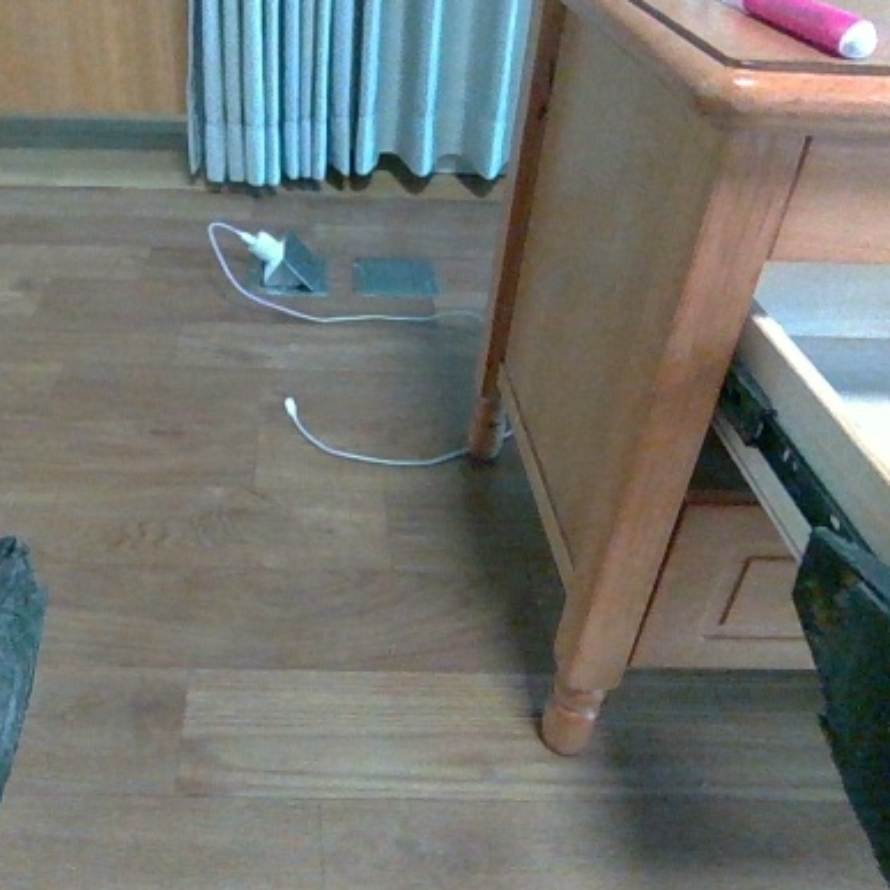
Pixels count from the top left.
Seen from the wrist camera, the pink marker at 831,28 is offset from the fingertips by 21.6cm right.
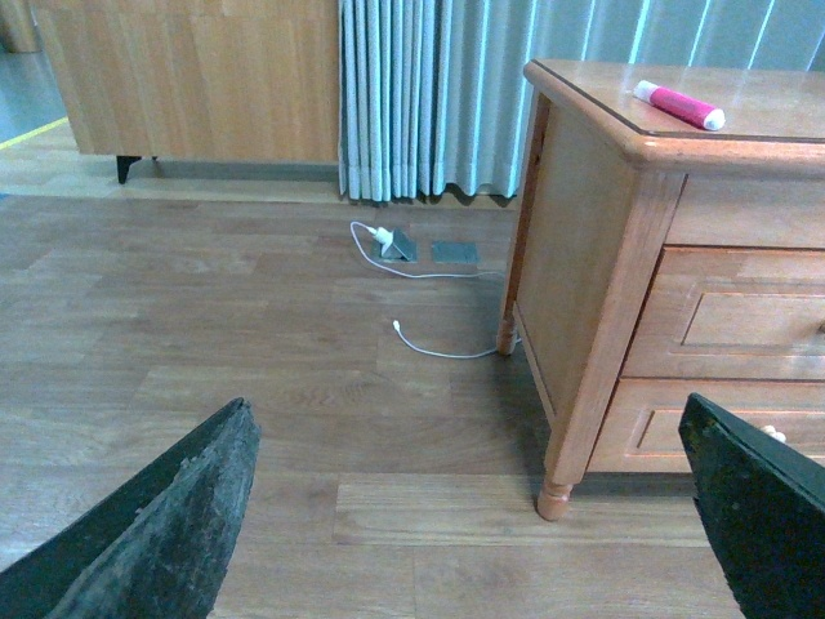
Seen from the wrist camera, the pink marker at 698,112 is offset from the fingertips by 21.7cm right.
